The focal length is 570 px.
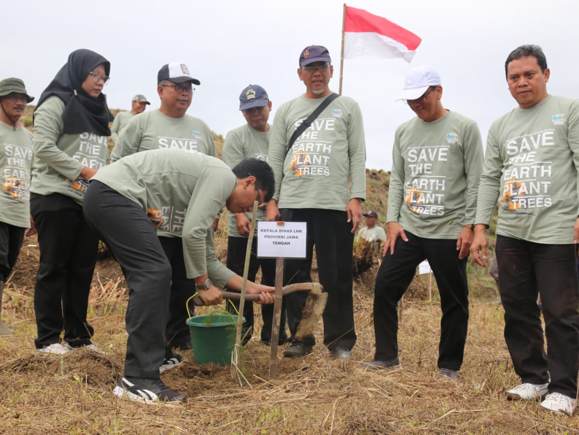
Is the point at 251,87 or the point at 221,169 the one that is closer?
the point at 221,169

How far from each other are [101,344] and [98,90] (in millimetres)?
2183

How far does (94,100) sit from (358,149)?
2.09 m

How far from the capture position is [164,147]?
4352 mm

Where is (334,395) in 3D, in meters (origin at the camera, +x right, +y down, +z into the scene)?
(0.26, 1.01, 3.24)

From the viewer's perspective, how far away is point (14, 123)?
215 inches

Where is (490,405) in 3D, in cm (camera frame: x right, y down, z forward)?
(111, 104, 316)

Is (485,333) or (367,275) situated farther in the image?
(367,275)

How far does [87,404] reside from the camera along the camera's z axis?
9.82ft

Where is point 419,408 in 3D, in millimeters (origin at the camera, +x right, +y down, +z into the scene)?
(698, 1023, 3054)

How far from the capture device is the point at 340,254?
14.4ft

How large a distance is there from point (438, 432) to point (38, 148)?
3.23 m

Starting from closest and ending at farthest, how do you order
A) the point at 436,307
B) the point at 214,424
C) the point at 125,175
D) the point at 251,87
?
the point at 214,424
the point at 125,175
the point at 251,87
the point at 436,307

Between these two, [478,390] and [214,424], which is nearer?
[214,424]

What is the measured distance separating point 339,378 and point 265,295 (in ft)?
2.27

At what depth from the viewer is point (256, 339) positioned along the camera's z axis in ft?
17.5

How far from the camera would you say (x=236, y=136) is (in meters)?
5.12

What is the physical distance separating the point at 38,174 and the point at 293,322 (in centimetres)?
223

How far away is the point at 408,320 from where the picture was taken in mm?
7127

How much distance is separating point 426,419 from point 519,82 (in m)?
2.03

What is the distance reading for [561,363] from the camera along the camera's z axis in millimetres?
3197

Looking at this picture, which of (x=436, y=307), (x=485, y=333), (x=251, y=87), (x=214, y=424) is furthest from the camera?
(x=436, y=307)

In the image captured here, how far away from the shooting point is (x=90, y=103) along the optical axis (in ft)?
14.3
